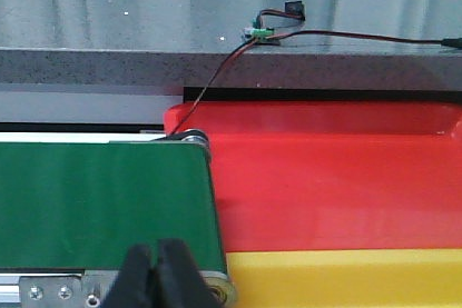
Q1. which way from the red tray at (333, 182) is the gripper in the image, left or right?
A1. left

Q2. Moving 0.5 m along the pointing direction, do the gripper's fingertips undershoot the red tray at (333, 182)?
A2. no

